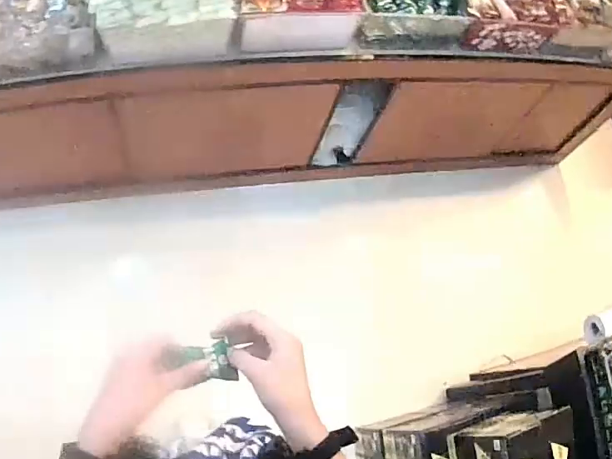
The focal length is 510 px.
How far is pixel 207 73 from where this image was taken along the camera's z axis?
1181 millimetres

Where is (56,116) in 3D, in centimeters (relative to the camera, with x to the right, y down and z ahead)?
(-61.7, -28.8, 114.9)

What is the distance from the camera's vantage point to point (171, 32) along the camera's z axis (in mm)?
997

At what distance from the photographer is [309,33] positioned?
1.11 m

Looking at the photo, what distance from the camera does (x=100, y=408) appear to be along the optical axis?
0.45 meters

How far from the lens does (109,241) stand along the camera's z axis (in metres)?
1.56

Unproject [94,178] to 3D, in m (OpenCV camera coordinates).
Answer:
(-0.585, -0.144, 1.330)

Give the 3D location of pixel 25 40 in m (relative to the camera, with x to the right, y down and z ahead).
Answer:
(-0.592, -0.418, 0.933)

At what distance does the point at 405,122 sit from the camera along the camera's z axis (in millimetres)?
1742

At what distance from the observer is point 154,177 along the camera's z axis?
1.42m

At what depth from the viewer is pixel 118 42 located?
3.202ft

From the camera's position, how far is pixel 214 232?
1742 millimetres
